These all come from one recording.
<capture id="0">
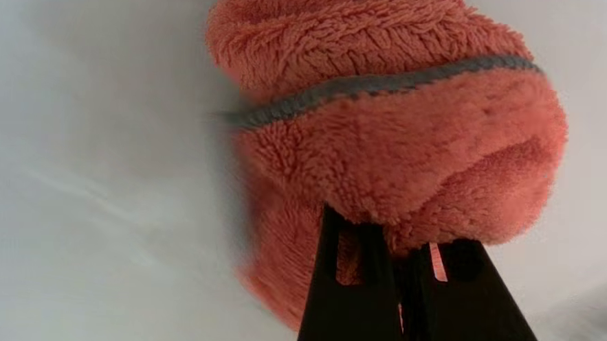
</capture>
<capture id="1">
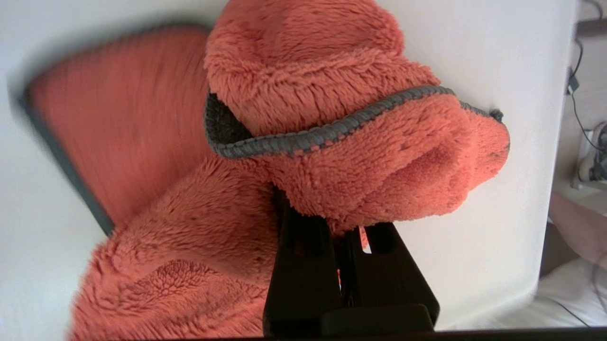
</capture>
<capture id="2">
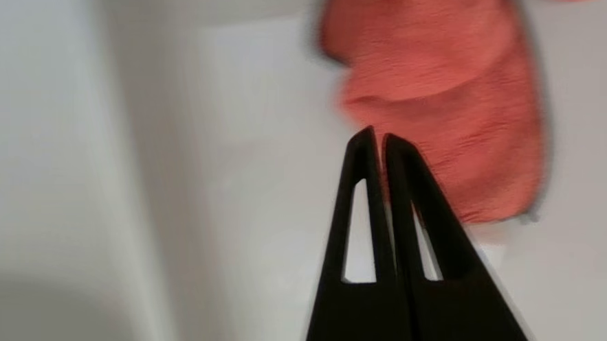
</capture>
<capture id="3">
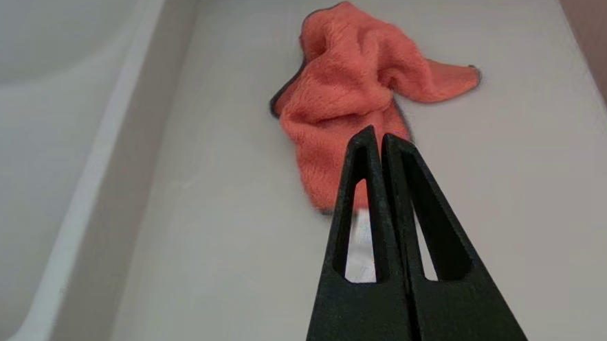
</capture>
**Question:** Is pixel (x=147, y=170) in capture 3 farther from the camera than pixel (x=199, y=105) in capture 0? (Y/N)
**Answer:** Y

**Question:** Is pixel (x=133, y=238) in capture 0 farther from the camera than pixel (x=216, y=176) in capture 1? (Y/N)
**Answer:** Y

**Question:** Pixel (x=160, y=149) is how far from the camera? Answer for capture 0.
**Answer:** ~0.139 m

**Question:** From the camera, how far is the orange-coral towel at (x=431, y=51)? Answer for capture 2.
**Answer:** ~0.185 m

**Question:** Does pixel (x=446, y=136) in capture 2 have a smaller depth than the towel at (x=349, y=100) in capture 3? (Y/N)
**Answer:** Y

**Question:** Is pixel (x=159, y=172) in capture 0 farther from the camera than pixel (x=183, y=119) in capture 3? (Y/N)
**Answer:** N

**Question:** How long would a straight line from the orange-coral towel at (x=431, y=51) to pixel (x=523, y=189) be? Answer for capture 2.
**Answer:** ~0.082 m

